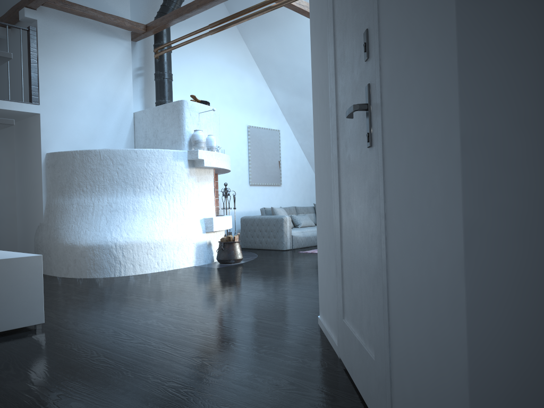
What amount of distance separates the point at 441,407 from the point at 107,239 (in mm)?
5167

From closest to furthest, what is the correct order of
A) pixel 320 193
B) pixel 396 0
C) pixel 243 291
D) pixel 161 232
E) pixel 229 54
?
pixel 396 0
pixel 320 193
pixel 243 291
pixel 161 232
pixel 229 54

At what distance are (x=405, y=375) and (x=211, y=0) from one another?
591 centimetres

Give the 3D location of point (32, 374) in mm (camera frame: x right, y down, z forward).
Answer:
(-1179, 841, 2321)

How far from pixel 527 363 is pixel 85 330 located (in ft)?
9.61

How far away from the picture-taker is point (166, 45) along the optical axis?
278 inches

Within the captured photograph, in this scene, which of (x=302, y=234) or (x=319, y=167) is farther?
(x=302, y=234)

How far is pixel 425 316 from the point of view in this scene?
1.16 metres

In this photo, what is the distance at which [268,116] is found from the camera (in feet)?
32.5

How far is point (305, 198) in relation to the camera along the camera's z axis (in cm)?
1078

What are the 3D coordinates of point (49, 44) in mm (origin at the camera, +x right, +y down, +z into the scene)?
(-3006, -2153, 6354)

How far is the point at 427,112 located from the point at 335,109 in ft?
3.97

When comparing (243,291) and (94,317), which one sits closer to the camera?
(94,317)

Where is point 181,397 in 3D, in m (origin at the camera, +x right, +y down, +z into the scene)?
(-0.38, 0.81, 1.99)

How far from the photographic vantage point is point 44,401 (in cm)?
198

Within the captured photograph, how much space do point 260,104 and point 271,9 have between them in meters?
4.08

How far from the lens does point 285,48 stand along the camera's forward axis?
29.7 ft

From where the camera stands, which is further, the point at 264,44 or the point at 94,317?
the point at 264,44

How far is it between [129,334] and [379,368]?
1913 millimetres

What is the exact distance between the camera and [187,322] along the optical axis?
3275 mm

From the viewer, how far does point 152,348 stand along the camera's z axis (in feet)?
8.85

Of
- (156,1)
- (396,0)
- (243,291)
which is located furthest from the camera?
(156,1)

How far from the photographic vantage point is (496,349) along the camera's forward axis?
0.89m
